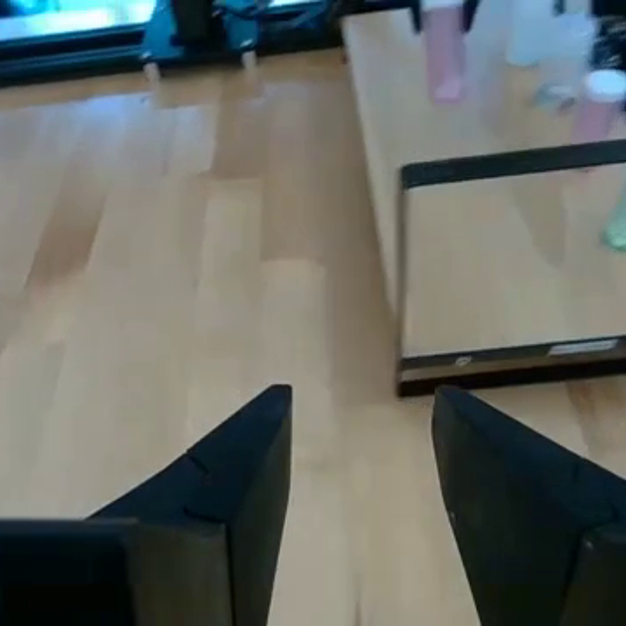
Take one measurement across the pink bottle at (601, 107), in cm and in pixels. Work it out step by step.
Real size ≈ 2.7 cm
Opposite edges: (577, 100), (619, 113)
Apparent size = √((619 - 577)² + (113 - 100)²) = 44 px
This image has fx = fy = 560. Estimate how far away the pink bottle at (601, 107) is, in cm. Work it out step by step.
Distance from the camera = focal length · real size / apparent size = 560 · 2.7 / 44 = 34.4 cm
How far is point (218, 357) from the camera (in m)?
0.39
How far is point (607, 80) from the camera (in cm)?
34.9
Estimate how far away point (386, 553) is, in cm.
29.7
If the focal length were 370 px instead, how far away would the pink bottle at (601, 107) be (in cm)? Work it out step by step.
Distance from the camera = focal length · real size / apparent size = 370 · 2.7 / 44 = 22.7 cm
